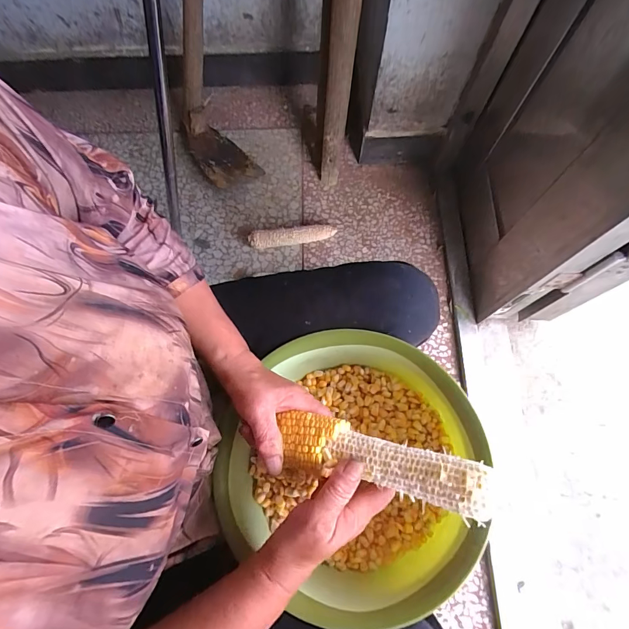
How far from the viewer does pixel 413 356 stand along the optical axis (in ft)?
1.274

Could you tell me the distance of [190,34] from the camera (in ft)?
2.502

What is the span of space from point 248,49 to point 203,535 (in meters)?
1.170

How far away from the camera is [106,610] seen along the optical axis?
0.213 m

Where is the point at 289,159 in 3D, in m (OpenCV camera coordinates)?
(-0.072, -0.433, 1.044)

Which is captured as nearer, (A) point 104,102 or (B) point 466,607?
(B) point 466,607

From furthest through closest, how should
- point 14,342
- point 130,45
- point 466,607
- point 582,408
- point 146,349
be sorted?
point 130,45 > point 582,408 > point 466,607 > point 146,349 > point 14,342

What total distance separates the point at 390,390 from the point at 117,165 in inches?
14.72

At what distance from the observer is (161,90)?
641mm

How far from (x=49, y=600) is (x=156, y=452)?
90 mm

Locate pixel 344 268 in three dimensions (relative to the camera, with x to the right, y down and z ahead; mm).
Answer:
(35, -56, 452)

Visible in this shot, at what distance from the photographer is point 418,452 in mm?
317

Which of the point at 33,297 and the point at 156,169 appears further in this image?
the point at 156,169

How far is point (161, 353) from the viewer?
10.56 inches

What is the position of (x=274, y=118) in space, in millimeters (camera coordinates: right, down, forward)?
(-119, -571, 1083)

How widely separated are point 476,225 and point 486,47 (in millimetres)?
355

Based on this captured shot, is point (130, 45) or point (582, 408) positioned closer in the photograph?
point (582, 408)

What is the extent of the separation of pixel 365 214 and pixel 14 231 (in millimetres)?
852

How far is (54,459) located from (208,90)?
1.200 meters

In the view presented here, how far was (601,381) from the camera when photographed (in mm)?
874

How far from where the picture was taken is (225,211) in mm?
973

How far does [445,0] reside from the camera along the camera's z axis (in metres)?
0.698

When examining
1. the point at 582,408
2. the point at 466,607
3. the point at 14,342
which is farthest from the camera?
the point at 582,408
